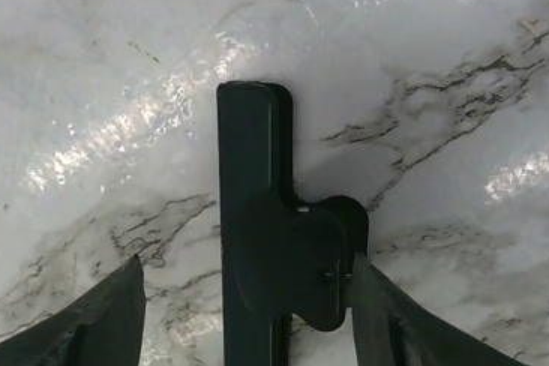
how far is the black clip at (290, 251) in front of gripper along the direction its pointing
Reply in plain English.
The fingertips would come level with the black clip at (290, 251) after a forward move of 1.9 centimeters.

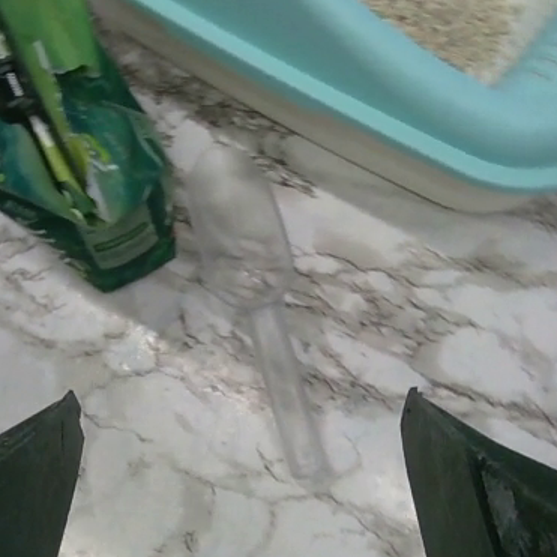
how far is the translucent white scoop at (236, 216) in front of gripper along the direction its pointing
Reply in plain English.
The fingertips would come level with the translucent white scoop at (236, 216) after a forward move of 27.3 centimeters.

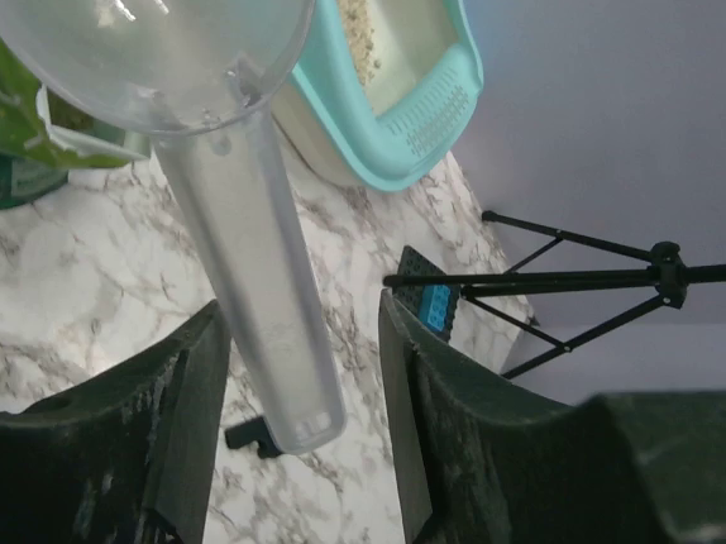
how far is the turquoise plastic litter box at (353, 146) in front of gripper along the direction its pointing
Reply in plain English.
The fingertips would come level with the turquoise plastic litter box at (353, 146) after a forward move of 32.8 centimeters.

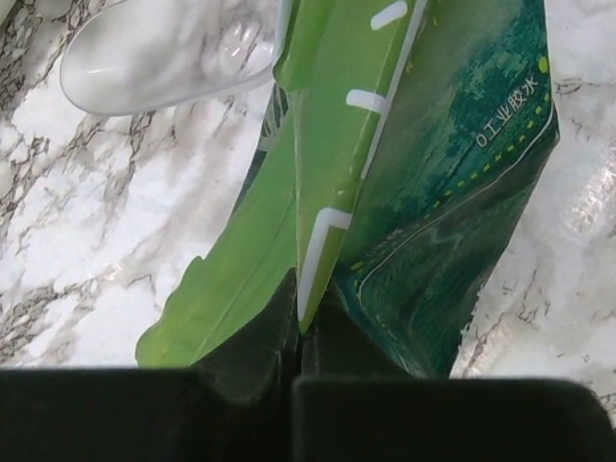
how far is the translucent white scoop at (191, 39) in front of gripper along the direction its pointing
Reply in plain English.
The fingertips would come level with the translucent white scoop at (191, 39) after a forward move of 18.8 centimeters.

